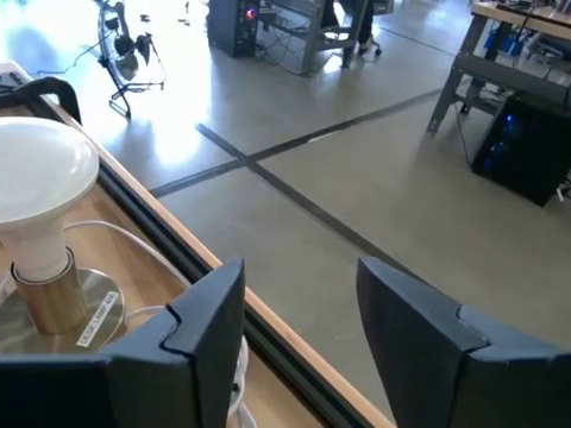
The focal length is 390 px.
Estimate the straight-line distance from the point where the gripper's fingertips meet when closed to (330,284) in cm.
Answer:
143.3

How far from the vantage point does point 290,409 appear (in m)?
0.293

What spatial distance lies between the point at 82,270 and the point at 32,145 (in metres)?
0.157

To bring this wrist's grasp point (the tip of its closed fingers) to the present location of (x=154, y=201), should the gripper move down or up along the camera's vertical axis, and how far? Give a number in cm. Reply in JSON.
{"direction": "up", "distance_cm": 3.2}

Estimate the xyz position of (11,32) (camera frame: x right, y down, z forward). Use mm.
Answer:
(-2258, -1493, 3071)

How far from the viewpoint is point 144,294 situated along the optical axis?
353mm

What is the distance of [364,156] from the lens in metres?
2.357

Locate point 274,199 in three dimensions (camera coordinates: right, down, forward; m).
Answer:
(-0.056, -0.072, 1.875)

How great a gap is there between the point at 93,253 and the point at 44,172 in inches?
7.64

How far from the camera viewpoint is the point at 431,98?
3.264 m

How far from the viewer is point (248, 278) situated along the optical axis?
1.468 m

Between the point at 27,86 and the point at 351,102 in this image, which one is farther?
the point at 351,102

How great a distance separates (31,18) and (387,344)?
4.418m

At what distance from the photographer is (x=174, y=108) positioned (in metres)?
2.449

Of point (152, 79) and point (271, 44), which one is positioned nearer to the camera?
point (152, 79)

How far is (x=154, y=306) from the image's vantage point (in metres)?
0.345

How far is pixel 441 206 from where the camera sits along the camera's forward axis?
2.070 meters

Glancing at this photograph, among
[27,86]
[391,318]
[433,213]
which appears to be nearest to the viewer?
[391,318]

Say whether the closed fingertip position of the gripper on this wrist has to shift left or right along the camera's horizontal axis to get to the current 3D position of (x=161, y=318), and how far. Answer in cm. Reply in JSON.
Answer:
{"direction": "left", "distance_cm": 2.9}

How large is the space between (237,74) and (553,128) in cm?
215.3

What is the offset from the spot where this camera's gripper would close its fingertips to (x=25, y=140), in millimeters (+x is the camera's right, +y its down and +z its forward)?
(-156, -60, 106)

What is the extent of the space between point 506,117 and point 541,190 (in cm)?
45.7

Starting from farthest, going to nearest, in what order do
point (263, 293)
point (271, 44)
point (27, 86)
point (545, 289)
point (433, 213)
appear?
1. point (271, 44)
2. point (433, 213)
3. point (545, 289)
4. point (263, 293)
5. point (27, 86)

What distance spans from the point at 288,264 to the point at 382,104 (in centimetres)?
196.0

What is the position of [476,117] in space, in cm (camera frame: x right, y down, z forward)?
(147.0, -74.7, 301.4)

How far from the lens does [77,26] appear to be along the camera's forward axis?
339.1 cm
